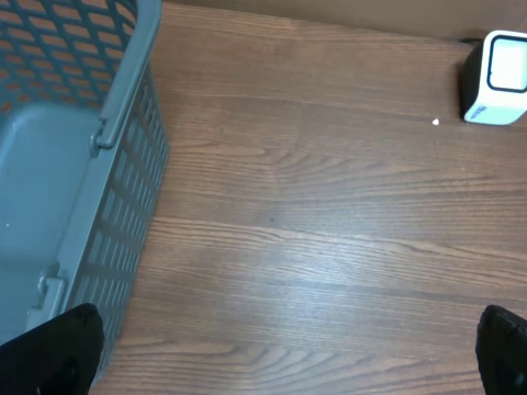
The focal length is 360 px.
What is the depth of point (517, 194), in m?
0.570
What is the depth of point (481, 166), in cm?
57.8
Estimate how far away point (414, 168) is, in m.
0.567
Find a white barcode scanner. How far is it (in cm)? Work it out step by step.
Location: (499, 72)
Edge pixels: (493, 124), (503, 31)
Apparent size = √((503 − 493)² + (124 − 31)²) = 94 px
Actual size ≈ 14.3 cm
Depth = focal length × actual size ÷ apparent size = 360 × 14.3 ÷ 94 = 54.8 cm
